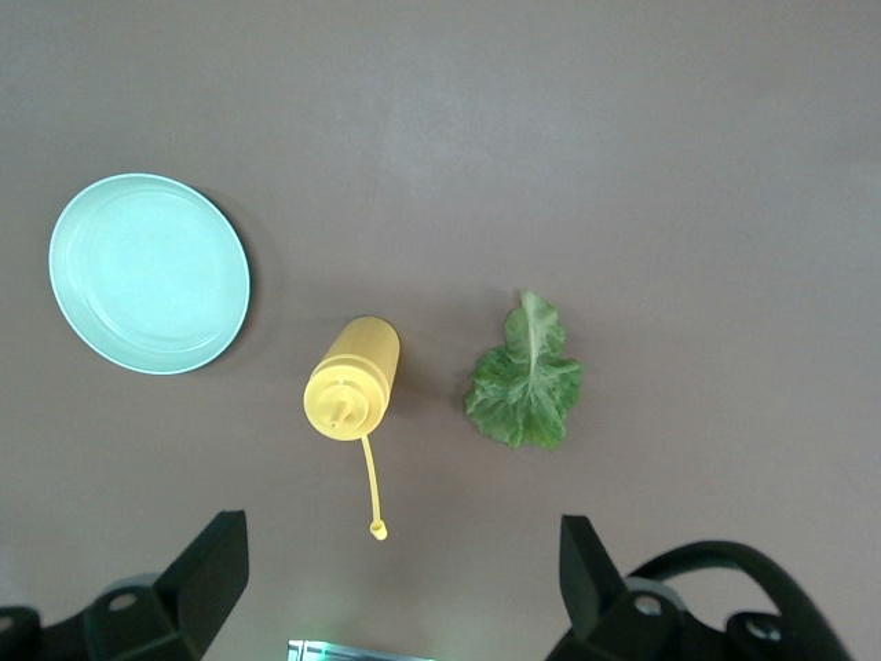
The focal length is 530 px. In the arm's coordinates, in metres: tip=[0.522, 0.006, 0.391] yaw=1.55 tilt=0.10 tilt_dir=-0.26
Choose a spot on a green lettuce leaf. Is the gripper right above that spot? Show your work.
Green lettuce leaf: at (525, 391)
Spot straight below the gripper: (438, 310)
Gap right in the image: about 0.089 m
Gap up in the image: about -0.083 m
Image right, in the arm's axes = (cos(yaw), sin(yaw)) = (cos(1.55), sin(1.55)) = (0.021, 1.000)
Image up, in the arm's axes = (-sin(yaw), cos(yaw)) = (-1.000, 0.021)
Move = gap right * image right + gap up * image up = 0.089 * (0.021, 1.000) + (-0.083) * (-1.000, 0.021) = (0.085, 0.087) m
New position = tip + move = (0.522, 0.006) + (0.085, 0.087) = (0.607, 0.093) m
Length of the move = sqrt(0.085^2 + 0.087^2) = 0.122 m
Lined up (within 0.02 m)? 0.122 >= 0.02, so no
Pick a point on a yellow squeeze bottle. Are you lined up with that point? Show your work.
Yellow squeeze bottle: at (347, 393)
Spot straight below the gripper: (438, 310)
Gap right in the image: about -0.063 m
Gap up in the image: about -0.031 m
Image right, in the arm's axes = (cos(yaw), sin(yaw)) = (cos(1.55), sin(1.55)) = (0.021, 1.000)
Image up, in the arm's axes = (-sin(yaw), cos(yaw)) = (-1.000, 0.021)
Move = gap right * image right + gap up * image up = -0.063 * (0.021, 1.000) + (-0.031) * (-1.000, 0.021) = (0.030, -0.064) m
New position = tip + move = (0.522, 0.006) + (0.030, -0.064) = (0.552, -0.058) m
Length of the move = sqrt(0.030^2 + (-0.064)^2) = 0.071 m
Lined up (within 0.02 m)? 0.071 >= 0.02, so no
